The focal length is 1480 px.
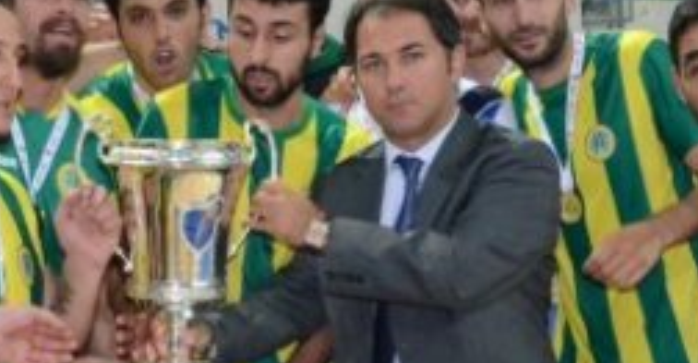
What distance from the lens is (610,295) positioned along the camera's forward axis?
4127 millimetres

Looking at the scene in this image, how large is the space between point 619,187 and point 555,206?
975 mm

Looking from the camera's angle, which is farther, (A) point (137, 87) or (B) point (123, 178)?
(A) point (137, 87)

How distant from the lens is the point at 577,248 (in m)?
4.16

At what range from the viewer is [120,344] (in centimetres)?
326

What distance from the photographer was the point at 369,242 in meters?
2.98

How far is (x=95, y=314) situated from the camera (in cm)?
336

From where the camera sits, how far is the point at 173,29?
410cm

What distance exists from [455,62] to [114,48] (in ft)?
6.63

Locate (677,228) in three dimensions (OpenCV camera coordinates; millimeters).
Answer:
(772, 111, 3602)

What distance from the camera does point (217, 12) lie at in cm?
1304

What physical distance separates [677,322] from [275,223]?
1566mm

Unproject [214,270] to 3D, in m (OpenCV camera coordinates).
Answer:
(-0.29, 0.19, 3.15)

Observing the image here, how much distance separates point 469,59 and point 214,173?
1699mm

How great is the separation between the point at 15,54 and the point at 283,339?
0.98m

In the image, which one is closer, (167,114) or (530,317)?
(530,317)

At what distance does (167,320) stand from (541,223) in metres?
0.81

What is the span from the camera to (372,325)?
323 centimetres

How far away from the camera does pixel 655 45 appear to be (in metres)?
4.18

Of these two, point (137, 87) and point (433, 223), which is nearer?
point (433, 223)

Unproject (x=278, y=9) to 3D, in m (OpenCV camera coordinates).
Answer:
(-0.18, -0.43, 3.72)
